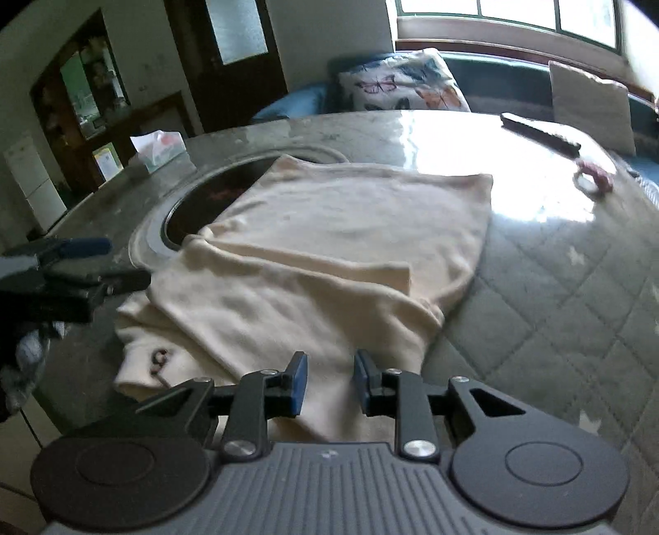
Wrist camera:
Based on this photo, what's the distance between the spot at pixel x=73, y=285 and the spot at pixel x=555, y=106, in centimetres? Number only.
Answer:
201.9
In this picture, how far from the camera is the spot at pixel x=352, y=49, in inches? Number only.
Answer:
59.0
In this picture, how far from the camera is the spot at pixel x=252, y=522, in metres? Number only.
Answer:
0.036
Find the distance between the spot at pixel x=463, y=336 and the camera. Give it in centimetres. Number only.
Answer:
18.0
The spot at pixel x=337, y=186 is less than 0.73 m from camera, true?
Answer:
Yes.
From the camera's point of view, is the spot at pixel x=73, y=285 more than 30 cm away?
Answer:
No.
